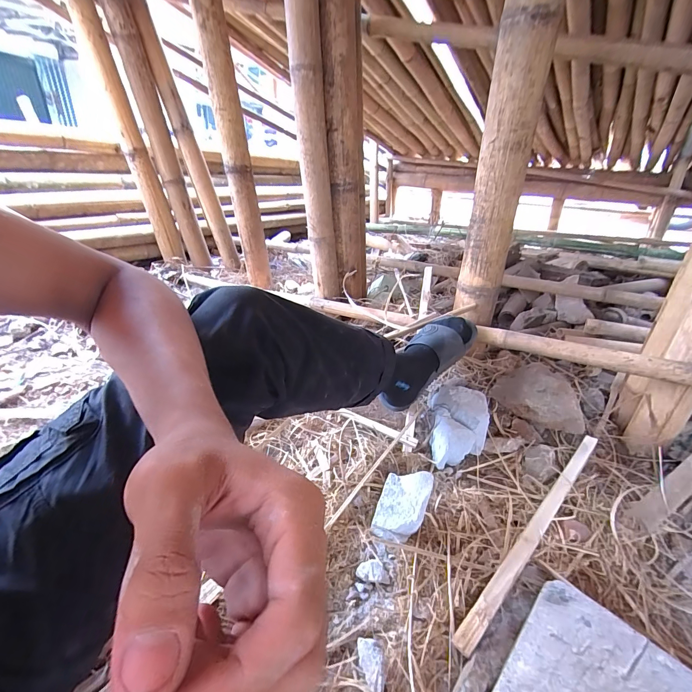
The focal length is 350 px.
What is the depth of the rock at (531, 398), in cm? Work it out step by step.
Opposite edges: (497, 378), (585, 429)
Physical size ≈ 23.1 cm
Size in the image = √((585 - 497)² + (429 - 378)²) = 102 px
Distance from the camera = focal length · physical size / size in the image = 350 · 23.1 / 102 = 79.3 cm
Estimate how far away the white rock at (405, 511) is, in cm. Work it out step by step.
Opposite edges: (418, 471), (396, 542)
Physical size ≈ 12.1 cm
Size in the image = √((418 - 396)² + (542 - 471)²) = 74 px
Distance from the camera = focal length · physical size / size in the image = 350 · 12.1 / 74 = 57.2 cm
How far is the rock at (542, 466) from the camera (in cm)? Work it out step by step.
Opposite edges: (540, 444), (540, 483)
Physical size ≈ 7.7 cm
Size in the image = 483 - 444 = 39 px
Distance from the camera = focal length · physical size / size in the image = 350 · 7.7 / 39 = 69.1 cm
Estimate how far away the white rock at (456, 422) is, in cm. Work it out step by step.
Opposite edges: (455, 385), (455, 466)
Physical size ≈ 17.4 cm
Size in the image = 466 - 385 = 81 px
Distance from the camera = focal length · physical size / size in the image = 350 · 17.4 / 81 = 75.2 cm
